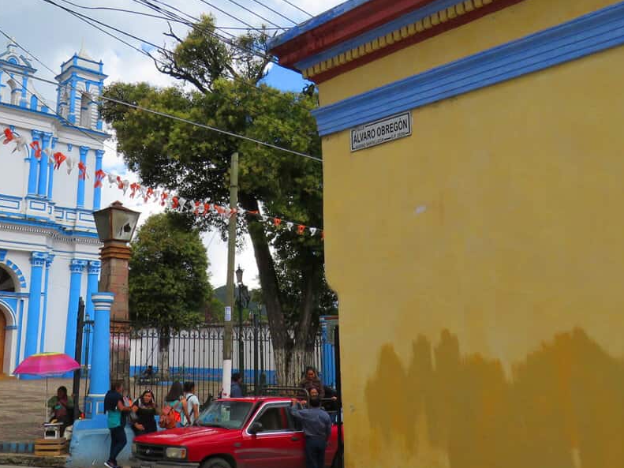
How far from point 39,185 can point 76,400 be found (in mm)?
22784

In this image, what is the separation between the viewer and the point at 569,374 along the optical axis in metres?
3.60

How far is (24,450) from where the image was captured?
36.4ft

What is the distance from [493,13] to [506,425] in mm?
2421

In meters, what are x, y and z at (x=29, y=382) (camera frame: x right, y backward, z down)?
(-11.94, -27.62, 6.28)

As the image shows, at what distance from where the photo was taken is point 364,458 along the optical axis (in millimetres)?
4438

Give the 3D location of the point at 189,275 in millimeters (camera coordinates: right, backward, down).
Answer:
(-7332, -39848, 2456)

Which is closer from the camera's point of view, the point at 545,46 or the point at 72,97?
the point at 545,46

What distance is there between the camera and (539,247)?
377 cm

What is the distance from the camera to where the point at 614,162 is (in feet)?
11.7

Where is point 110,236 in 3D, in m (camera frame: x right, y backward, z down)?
(-3.70, -12.14, 0.04)

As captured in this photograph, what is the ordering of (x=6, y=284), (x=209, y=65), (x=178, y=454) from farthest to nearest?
1. (x=6, y=284)
2. (x=209, y=65)
3. (x=178, y=454)

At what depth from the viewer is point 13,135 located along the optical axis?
1082cm

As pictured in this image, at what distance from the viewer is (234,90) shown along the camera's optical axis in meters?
18.6

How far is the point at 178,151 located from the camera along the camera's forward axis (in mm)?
18415

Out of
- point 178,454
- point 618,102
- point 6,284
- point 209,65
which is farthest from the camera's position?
point 6,284

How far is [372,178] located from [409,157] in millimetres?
318

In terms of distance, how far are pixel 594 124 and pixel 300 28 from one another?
7.57ft

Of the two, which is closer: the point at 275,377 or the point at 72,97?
the point at 275,377

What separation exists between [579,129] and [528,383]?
1379mm

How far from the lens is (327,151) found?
4993 millimetres

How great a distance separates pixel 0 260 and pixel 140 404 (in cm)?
2165

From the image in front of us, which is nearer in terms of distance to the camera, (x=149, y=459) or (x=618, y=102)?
(x=618, y=102)
